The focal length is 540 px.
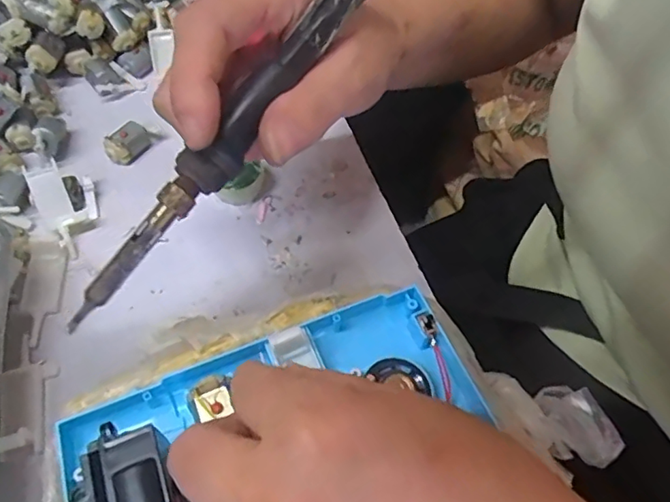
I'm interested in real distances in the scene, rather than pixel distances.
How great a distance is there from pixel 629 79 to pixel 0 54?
1.208ft

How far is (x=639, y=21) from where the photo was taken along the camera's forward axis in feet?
0.658

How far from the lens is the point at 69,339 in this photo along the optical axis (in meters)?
0.272

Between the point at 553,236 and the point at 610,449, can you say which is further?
the point at 553,236

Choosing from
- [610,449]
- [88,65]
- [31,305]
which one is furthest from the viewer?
[88,65]

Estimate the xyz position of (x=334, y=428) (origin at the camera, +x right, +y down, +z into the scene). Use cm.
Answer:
(-0.1, 4.7, 14.7)

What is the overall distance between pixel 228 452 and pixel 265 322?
3.30 inches

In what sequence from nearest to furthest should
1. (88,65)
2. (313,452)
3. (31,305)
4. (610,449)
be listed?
(313,452)
(610,449)
(31,305)
(88,65)

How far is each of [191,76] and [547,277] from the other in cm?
26.4

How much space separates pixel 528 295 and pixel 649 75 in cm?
17.3

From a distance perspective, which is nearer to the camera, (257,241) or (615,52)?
(615,52)

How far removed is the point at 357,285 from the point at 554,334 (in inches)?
5.04

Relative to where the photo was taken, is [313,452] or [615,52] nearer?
[313,452]

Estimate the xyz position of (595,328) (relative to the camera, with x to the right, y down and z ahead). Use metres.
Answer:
(0.147, 0.043, 0.319)

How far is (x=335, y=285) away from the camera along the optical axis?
0.303 meters

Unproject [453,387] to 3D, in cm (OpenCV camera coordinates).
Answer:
(4.9, 5.7, 23.6)

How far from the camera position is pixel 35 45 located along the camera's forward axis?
341 millimetres

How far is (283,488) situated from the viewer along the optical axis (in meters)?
0.143

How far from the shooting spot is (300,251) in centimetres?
31.2

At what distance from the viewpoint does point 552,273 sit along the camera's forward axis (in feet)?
1.143

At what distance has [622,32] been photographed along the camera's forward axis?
0.207 meters

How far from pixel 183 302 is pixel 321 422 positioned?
16.5cm

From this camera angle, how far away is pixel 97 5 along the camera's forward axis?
14.56 inches
